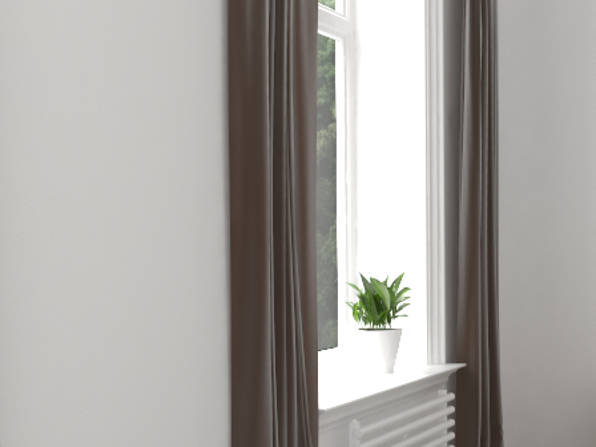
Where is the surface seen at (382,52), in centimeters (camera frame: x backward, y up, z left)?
(-450, 65, -32)

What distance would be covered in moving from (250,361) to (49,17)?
1.02m

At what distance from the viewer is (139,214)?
260cm

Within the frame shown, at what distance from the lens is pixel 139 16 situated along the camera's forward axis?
2.62m

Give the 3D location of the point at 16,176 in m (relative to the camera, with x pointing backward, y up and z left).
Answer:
(-2.23, 0.09, 0.52)

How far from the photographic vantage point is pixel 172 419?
2.71m

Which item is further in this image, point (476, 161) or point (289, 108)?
point (476, 161)

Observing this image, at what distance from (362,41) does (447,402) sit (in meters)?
1.42

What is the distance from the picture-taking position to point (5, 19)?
221cm

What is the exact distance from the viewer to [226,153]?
9.73 ft

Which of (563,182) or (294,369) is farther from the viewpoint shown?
(563,182)

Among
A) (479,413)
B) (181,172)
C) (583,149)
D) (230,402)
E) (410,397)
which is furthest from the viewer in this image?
(583,149)

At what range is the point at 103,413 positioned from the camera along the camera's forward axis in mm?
2460

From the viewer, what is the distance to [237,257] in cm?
294

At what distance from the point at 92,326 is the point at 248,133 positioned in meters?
0.74

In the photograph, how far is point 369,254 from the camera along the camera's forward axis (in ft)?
14.8

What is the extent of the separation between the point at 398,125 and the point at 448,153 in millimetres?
246

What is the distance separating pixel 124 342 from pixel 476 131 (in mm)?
2330

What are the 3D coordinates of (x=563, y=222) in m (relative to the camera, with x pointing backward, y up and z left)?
(-5.02, 0.00, -1.14)

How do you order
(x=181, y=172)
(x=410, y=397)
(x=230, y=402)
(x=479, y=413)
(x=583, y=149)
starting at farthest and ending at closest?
(x=583, y=149) → (x=479, y=413) → (x=410, y=397) → (x=230, y=402) → (x=181, y=172)

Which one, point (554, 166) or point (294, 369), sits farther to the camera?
point (554, 166)

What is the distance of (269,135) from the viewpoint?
3.05 m

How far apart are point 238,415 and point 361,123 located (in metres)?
1.86
